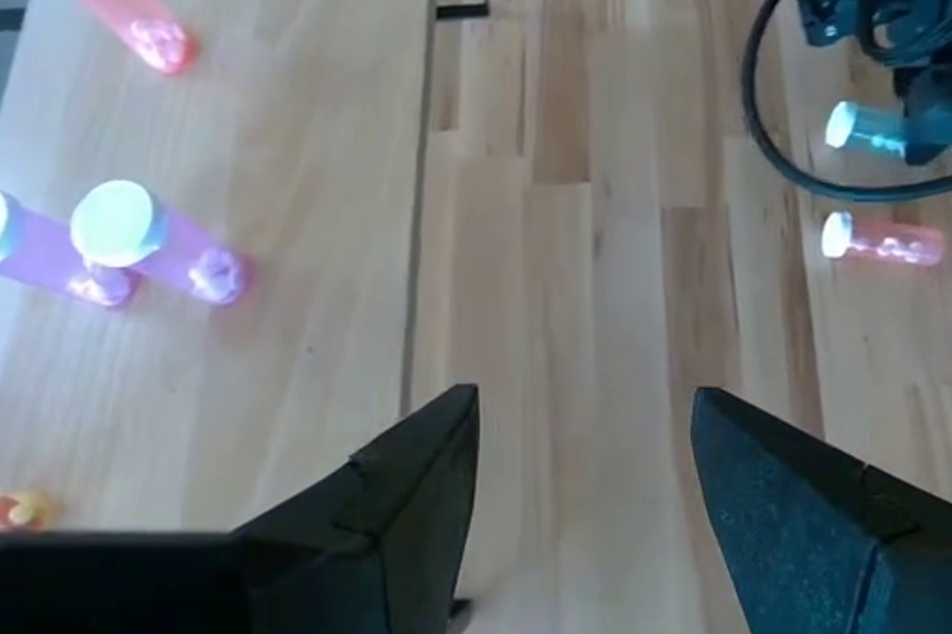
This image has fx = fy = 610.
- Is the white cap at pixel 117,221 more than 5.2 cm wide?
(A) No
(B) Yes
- A
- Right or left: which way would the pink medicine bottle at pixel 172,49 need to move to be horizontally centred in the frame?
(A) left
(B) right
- B
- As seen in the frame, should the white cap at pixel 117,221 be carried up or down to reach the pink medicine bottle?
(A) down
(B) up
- B
